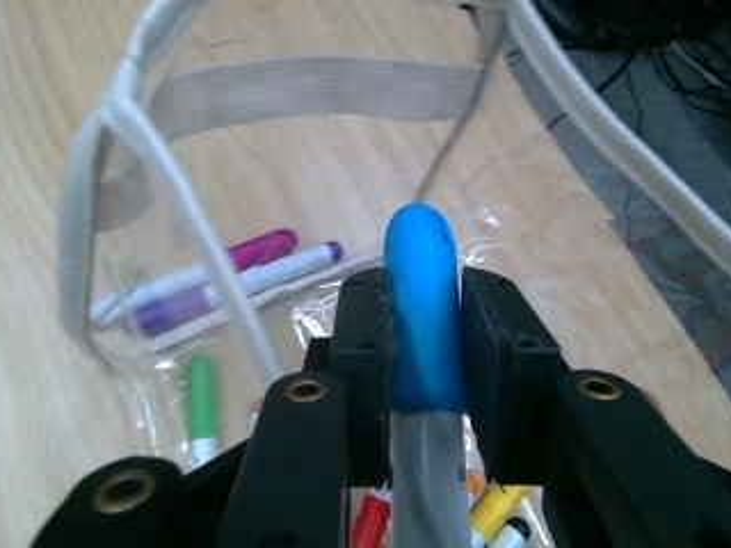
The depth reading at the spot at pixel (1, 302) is twenty-nine centimetres.
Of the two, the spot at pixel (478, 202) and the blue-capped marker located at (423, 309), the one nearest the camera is the blue-capped marker located at (423, 309).
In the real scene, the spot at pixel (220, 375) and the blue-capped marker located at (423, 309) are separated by twenty-two centimetres, point to point.
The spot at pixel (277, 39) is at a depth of forty-one centimetres.
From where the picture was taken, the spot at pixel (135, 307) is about thirty centimetres away.
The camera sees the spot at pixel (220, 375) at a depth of twenty-nine centimetres.
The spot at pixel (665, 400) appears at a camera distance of thirty-four centimetres.
